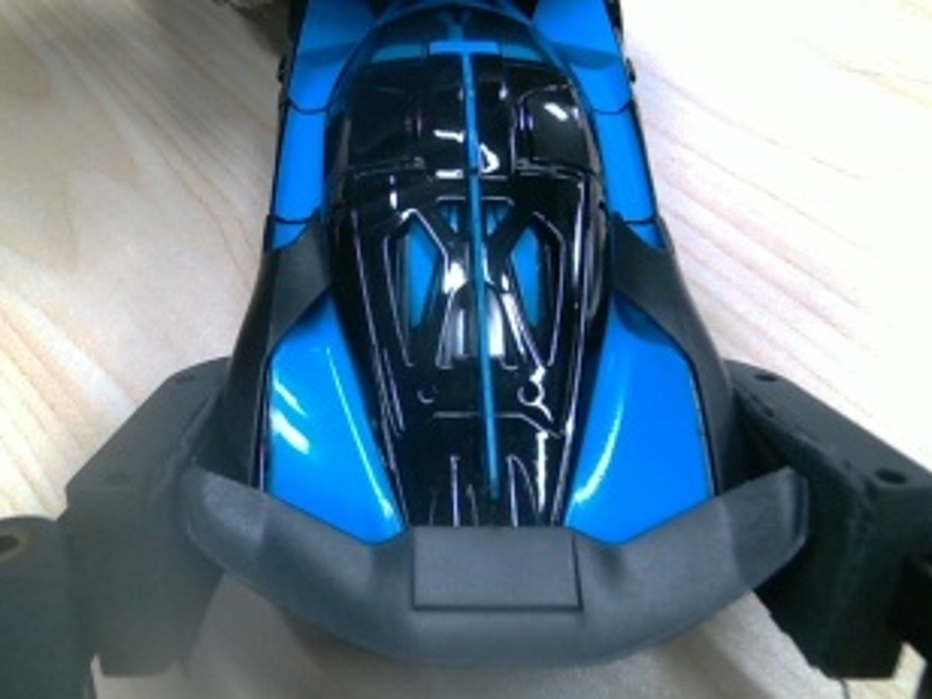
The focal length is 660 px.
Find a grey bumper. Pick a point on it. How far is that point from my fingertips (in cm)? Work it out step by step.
Where the fingertips would meet: at (459, 413), depth ≈ 11.2 cm
Grey bumper: at (494, 570), depth ≈ 5.9 cm
Ahead = object depth - fingertip depth = 5.9 - 11.2 = -5.3 cm
Right of the fingertips ≈ -0.1 cm
Down from the fingertips ≈ 1.0 cm
Distance = √(ahead² + right² + down²) = √((-5.3)² + (-0.1)² + 1.0²) = 5.4 cm
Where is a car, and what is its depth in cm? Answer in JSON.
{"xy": [470, 304], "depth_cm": 7.3}
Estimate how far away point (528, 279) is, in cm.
7.5
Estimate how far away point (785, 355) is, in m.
0.115
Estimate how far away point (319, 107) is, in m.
0.098
